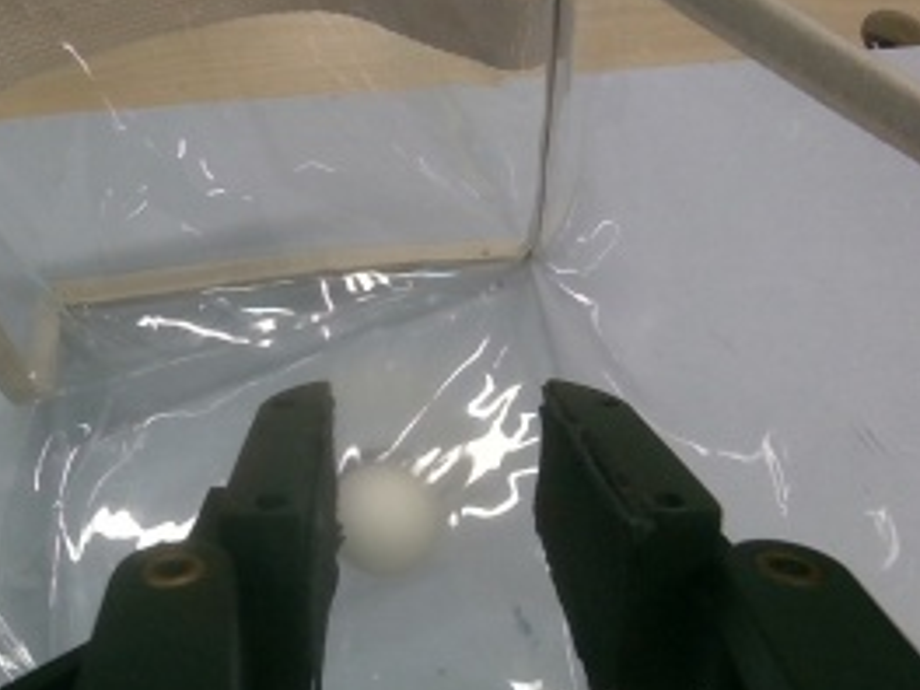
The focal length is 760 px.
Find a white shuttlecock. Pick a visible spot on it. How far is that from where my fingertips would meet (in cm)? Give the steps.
Where the fingertips would meet: pixel (429, 450), depth ≈ 11.4 cm
White shuttlecock: pixel (393, 516), depth ≈ 29.4 cm
Ahead = object depth − fingertip depth = 29.4 − 11.4 = 18.0 cm
Right of the fingertips ≈ 0.1 cm
Down from the fingertips ≈ 3.8 cm
Straight-line distance = √(ahead² + right² + down²) = √(18.0² + 0.1² + 3.8²) = 18.4 cm
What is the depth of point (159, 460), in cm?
28.7
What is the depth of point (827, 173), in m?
0.377
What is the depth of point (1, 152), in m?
0.314
